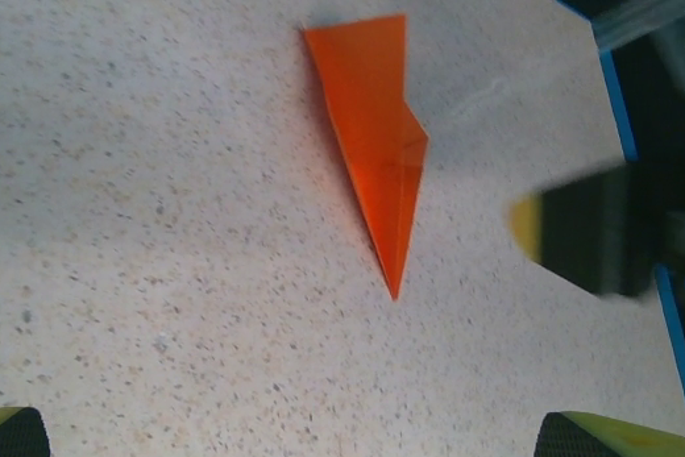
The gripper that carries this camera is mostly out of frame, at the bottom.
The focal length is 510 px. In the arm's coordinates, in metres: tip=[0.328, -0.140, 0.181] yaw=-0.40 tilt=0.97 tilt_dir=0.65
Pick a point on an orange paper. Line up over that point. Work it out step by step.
Orange paper: at (360, 55)
Where the gripper would land: (63, 422)
Offset right in the image ≈ 0.148 m
Offset up in the image ≈ 0.235 m
Image right, in the arm's axes = (cos(yaw), sin(yaw)) = (cos(-0.40), sin(-0.40)) = (0.921, -0.389)
Image up, in the arm's axes = (-sin(yaw), cos(yaw)) = (0.389, 0.921)
Move = offset right × image right + offset up × image up = 0.148 × (0.921, -0.389) + 0.235 × (0.389, 0.921) = (0.228, 0.159) m
New position = tip + move = (0.328, -0.140) + (0.228, 0.159) = (0.556, 0.019) m
Distance to move = √(0.228² + 0.159²) = 0.278 m
Lined up to begin with (within 0.02 m)? 0.278 ≥ 0.02, so no
